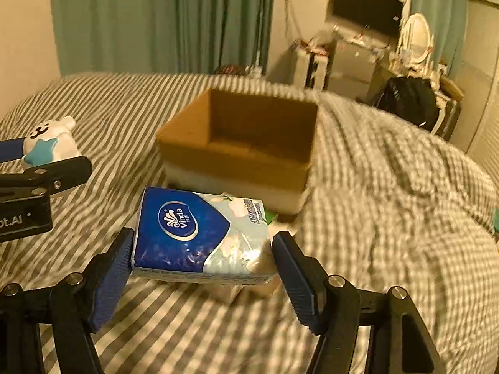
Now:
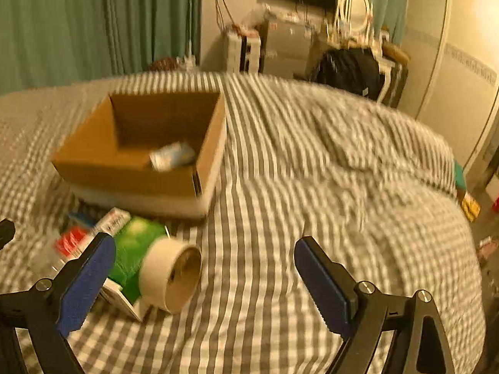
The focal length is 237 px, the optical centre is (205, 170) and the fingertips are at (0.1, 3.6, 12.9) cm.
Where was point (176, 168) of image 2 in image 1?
[286, 163]
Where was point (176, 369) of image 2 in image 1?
[266, 351]
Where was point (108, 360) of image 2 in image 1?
[193, 340]
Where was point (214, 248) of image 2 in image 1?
[304, 243]
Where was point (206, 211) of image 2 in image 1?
[299, 209]
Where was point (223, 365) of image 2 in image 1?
[304, 350]
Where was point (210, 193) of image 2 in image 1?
[305, 193]
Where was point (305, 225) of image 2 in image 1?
[375, 236]
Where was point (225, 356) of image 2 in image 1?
[306, 342]
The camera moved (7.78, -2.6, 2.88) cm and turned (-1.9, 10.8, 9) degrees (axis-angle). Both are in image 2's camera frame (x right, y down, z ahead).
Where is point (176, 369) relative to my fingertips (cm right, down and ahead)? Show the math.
Match in image 1: (266, 351)
Lens distortion: too large to triangulate
Depth ≈ 15.9 cm
Right of the camera ≈ -2.7 cm
Down from the camera ≈ 18.3 cm
Offset = (right, down, depth) − fingertips = (-2.7, 18.3, 15.9) − (0.1, 3.6, 12.9) = (-2.8, 14.7, 3.0) cm
Between the fingers? no
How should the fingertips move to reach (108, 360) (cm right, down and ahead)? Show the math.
Match in image 1: (193, 340)
Lens distortion: too large to triangulate
Depth ≈ 16.9 cm
Right of the camera ≈ -10.0 cm
Down from the camera ≈ 19.5 cm
Offset = (right, down, depth) − fingertips = (-10.0, 19.5, 16.9) − (0.1, 3.6, 12.9) = (-10.1, 15.9, 4.0) cm
Between the fingers? no
